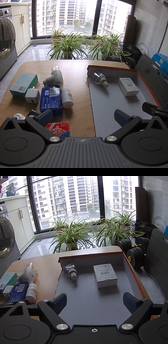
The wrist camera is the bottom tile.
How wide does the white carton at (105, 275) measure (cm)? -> 5.6
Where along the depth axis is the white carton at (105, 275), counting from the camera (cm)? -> 30.8
